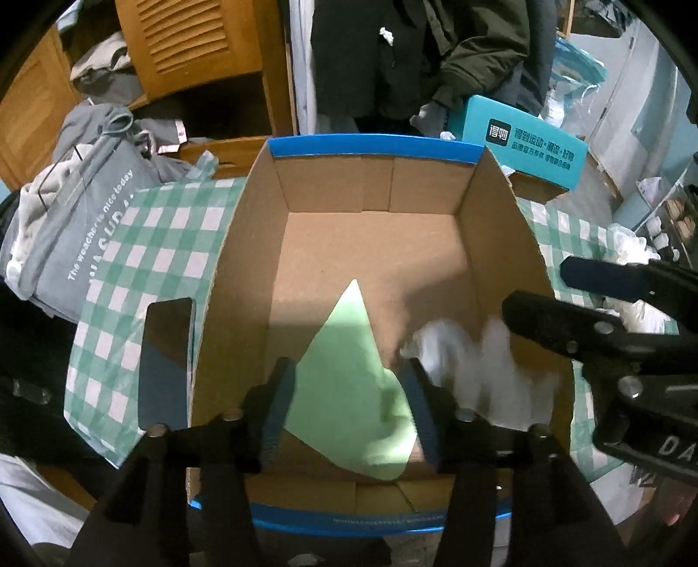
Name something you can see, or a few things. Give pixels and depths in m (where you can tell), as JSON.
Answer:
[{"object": "teal carton", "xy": [523, 144], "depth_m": 0.398}, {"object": "grey tote bag", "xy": [79, 227]}, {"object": "dark phone", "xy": [166, 362], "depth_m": 0.240}, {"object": "light green cloth", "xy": [349, 384], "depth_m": 0.226}, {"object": "open cardboard box", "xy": [374, 151], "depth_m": 0.235}]

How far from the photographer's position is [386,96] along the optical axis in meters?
0.431

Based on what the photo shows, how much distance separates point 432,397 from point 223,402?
141 mm

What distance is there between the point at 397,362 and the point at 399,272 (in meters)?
0.095

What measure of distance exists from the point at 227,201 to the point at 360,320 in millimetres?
249

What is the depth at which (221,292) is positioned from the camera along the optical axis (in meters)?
0.164

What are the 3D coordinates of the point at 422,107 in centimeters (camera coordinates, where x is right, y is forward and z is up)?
(17.5, 49.7, 43.5)

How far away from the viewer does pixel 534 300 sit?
0.280 feet

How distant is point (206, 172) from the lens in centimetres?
46.4

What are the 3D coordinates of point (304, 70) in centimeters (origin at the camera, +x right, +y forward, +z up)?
(-9.4, 42.7, 48.8)

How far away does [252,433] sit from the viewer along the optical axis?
69mm

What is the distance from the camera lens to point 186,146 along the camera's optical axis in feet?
2.102

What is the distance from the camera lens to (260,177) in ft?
0.725

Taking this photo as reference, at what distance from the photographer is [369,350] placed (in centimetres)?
23.8

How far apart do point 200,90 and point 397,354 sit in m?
0.895

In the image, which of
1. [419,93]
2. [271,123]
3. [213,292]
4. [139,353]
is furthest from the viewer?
[271,123]

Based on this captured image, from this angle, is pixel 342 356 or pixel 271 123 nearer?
pixel 342 356

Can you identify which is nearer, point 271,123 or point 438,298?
point 438,298
